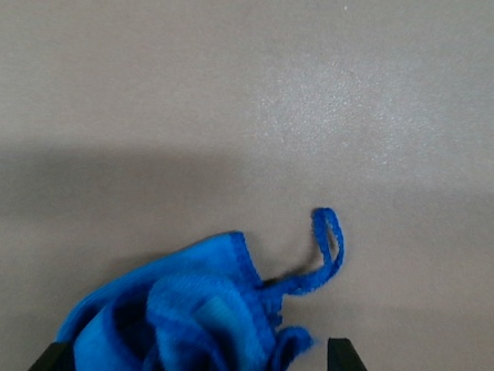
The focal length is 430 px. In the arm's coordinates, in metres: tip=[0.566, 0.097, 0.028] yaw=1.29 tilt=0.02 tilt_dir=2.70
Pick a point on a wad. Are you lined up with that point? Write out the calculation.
Wad: at (184, 369)
Going straight down, the gripper lands at: (201, 348)
Error right in the picture ≈ -0.005 m
Error up in the picture ≈ 0.000 m
Picture right, in the arm's axes = (cos(yaw), sin(yaw)) = (cos(1.29), sin(1.29)) = (0.277, 0.961)
Picture up, in the arm's axes = (-sin(yaw), cos(yaw)) = (-0.961, 0.277)
Move = error right × picture right + error up × picture up = -0.005 × (0.277, 0.961) + 0.000 × (-0.961, 0.277) = (-0.001, -0.005) m
New position = tip + move = (0.566, 0.097) + (-0.001, -0.005) = (0.565, 0.092) m
Length of the move = √((-0.001)² + (-0.005)²) = 0.005 m
Lined up (within 0.02 m)? 0.005 < 0.02, so yes
